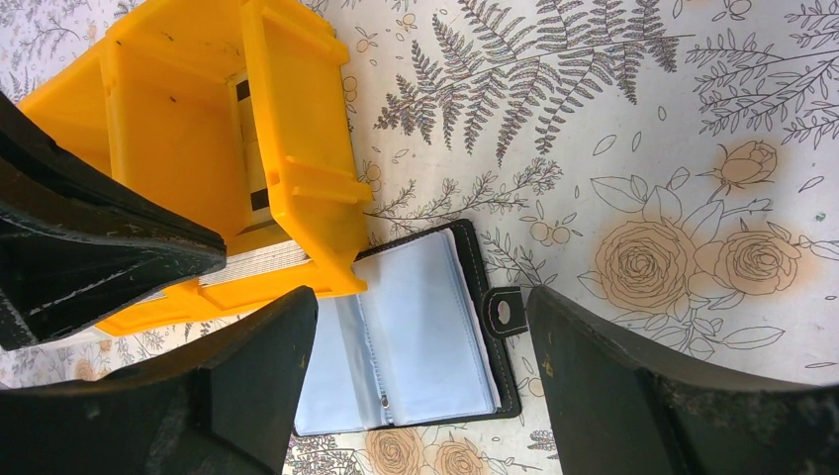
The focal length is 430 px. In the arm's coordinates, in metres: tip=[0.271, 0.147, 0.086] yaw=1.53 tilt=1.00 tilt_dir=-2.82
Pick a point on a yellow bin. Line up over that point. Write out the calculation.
Yellow bin: pixel (138, 108)
Going straight down, the gripper lands at: (498, 282)
Offset right in the picture: about -0.194 m
Offset up in the picture: about 0.101 m
Picture right, in the arm's axes = (cos(yaw), sin(yaw)) = (cos(1.53), sin(1.53)) = (0.041, 0.999)
Picture up, in the arm's axes = (-sin(yaw), cos(yaw)) = (-0.999, 0.041)
Move = offset right * picture right + offset up * picture up = -0.194 * (0.041, 0.999) + 0.101 * (-0.999, 0.041) = (-0.109, -0.190) m
New position = tip + move = (0.271, 0.147) + (-0.109, -0.190) = (0.162, -0.043) m
Length of the move = sqrt((-0.109)^2 + (-0.190)^2) = 0.219 m
Lined up to begin with (within 0.02 m)? 0.219 >= 0.02, so no
